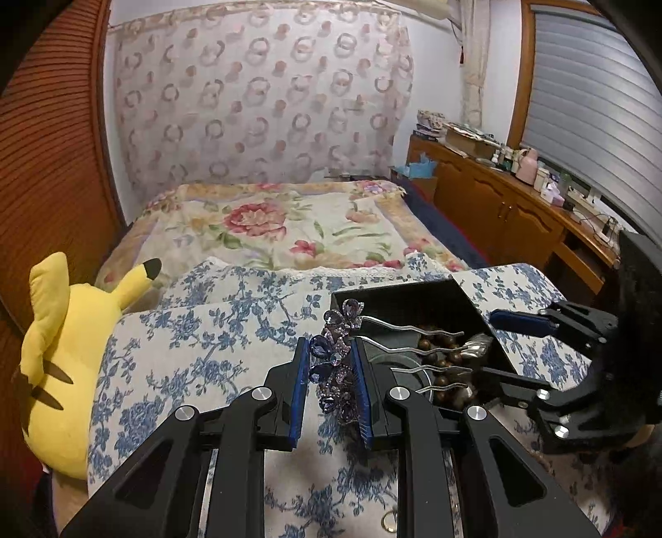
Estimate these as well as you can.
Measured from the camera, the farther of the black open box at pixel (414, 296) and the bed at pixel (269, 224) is the bed.
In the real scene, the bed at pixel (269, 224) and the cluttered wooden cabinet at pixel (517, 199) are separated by 1325 millimeters, point to point.
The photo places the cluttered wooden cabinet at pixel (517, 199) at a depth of 1098 millimeters.
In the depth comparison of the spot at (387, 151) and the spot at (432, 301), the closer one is the spot at (432, 301).
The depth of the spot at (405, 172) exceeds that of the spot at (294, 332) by 1458 millimeters.
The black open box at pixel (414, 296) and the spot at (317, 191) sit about 1089 millimeters from each other.
